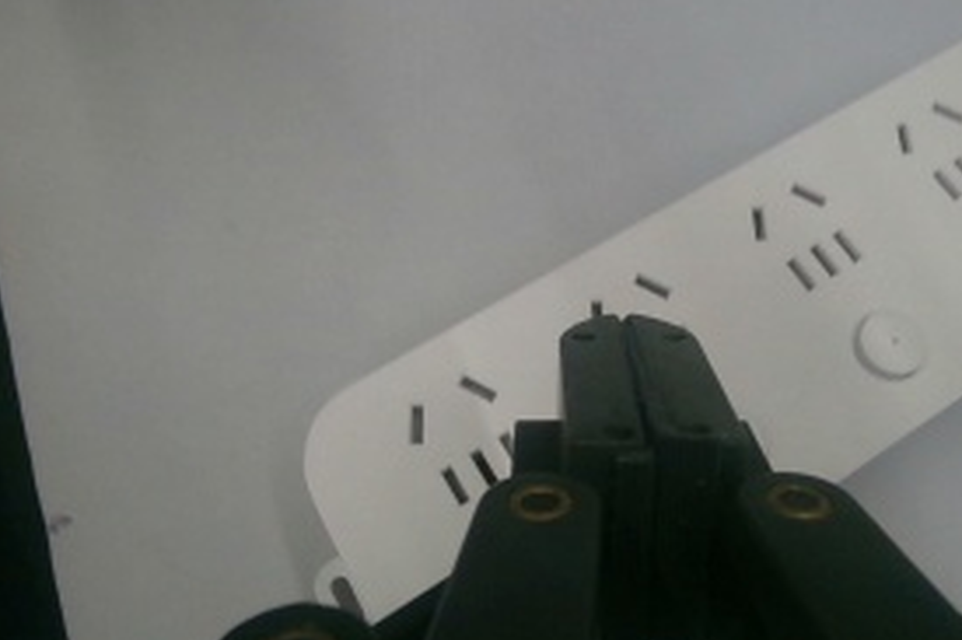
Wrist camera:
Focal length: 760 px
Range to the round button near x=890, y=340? 15.6 centimeters
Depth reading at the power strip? 16.3 centimeters
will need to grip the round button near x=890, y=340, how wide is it 1.4 centimeters
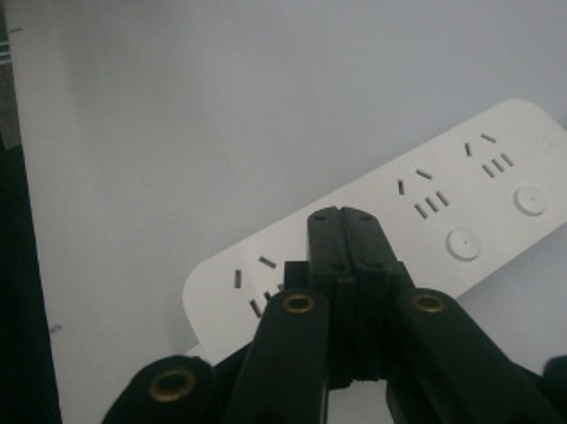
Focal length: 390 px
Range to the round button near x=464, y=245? 16.8 centimeters
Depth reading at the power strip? 17.8 centimeters
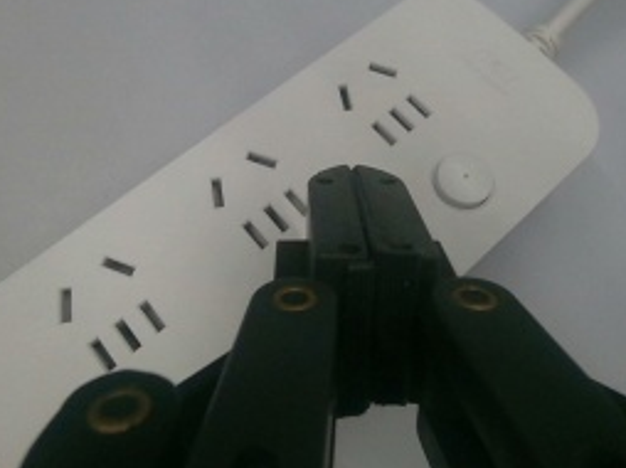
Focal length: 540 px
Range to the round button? 13.3 centimeters
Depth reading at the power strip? 14.1 centimeters
